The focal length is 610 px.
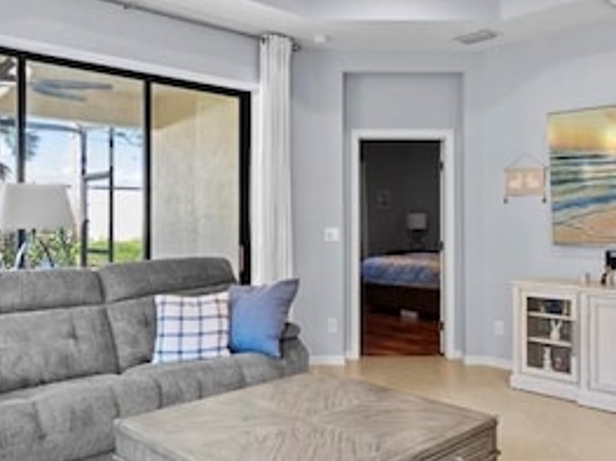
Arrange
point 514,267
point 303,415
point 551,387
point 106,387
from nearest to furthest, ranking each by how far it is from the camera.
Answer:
point 303,415 < point 106,387 < point 551,387 < point 514,267

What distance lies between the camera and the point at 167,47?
4582 mm

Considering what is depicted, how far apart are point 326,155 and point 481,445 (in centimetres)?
347

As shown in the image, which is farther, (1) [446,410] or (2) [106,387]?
(2) [106,387]

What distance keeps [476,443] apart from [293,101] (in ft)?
12.2

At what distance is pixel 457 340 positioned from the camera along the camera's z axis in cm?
546

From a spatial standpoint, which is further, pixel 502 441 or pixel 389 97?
pixel 389 97

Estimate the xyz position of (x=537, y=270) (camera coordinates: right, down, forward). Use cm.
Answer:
(192, 33, 490)

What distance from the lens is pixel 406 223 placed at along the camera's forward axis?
9.98 meters

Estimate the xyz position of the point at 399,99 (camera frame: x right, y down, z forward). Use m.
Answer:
(0.86, -1.20, 5.47)

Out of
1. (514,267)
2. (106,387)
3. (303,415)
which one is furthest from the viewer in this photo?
(514,267)

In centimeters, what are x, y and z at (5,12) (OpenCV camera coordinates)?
(-181, -133, 382)

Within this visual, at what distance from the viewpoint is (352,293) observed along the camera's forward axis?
216 inches

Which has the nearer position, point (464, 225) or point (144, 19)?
point (144, 19)

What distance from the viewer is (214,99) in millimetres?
5199

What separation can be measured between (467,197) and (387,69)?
136 centimetres

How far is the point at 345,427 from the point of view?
2235 mm

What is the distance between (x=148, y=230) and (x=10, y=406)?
2.17 meters

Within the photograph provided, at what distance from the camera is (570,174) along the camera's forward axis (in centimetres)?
454

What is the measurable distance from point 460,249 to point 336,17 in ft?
7.60

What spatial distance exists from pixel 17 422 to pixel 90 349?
25.4 inches

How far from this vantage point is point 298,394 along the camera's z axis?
263cm

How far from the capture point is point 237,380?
3.34 meters
